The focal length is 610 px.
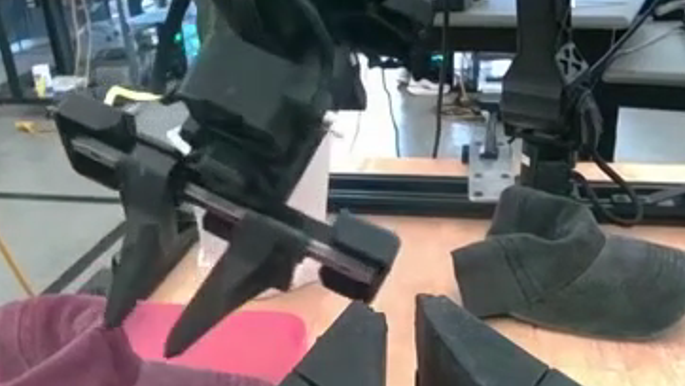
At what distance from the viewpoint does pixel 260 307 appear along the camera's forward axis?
53.2 centimetres

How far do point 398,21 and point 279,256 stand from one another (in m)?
0.158

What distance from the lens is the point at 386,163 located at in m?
0.798

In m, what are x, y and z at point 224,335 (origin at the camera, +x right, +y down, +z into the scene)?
(-0.080, 0.096, 0.410)

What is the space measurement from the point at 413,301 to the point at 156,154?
296 mm

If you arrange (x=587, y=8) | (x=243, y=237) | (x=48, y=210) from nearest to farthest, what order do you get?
(x=243, y=237) → (x=587, y=8) → (x=48, y=210)

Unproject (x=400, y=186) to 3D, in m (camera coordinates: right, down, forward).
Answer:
(0.067, -0.007, 0.719)

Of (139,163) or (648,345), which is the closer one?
(139,163)

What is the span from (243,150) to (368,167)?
0.492 meters

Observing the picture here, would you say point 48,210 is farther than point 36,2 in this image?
No

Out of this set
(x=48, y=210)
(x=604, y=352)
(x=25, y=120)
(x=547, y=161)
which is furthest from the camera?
(x=25, y=120)

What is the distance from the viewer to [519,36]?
590mm

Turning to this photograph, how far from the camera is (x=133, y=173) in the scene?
28.8 cm

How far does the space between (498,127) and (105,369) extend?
0.637 m

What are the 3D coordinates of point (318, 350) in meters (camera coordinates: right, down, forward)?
(-0.003, 0.021, 0.080)

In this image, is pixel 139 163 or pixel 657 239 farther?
pixel 657 239

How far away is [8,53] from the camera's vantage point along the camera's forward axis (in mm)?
4482

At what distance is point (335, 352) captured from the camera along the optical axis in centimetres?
7.9

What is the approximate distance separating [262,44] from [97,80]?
4.858m

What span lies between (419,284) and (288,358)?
195 mm

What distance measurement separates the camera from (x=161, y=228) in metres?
0.293

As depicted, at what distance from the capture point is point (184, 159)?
301 millimetres

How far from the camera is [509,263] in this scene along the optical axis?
49.4cm
